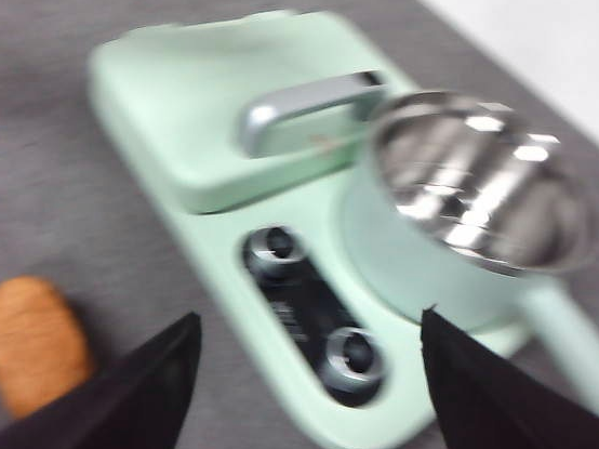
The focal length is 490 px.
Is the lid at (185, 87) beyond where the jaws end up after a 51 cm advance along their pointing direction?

Nope.

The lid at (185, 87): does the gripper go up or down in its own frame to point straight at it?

Up.

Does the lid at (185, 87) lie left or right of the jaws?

Left.

